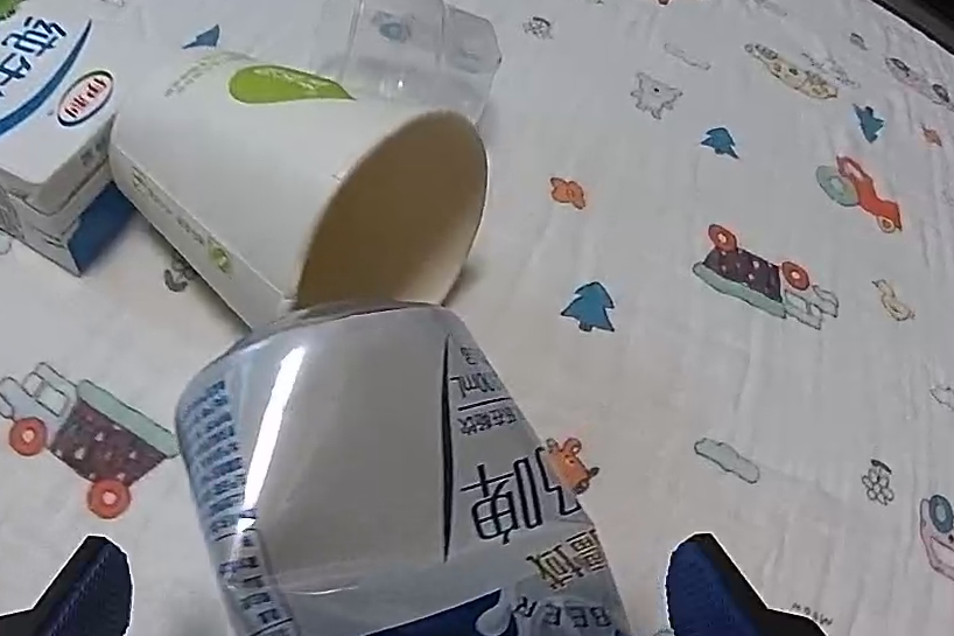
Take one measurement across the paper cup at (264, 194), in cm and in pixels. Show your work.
Actual size: about 9.8 cm
Edge pixels: (111, 153), (468, 250)
Size in pixels = sqrt((468 - 111)^2 + (250 - 153)^2) = 370 px
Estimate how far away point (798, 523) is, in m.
0.18
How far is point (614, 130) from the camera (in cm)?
25.0
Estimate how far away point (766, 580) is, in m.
0.17
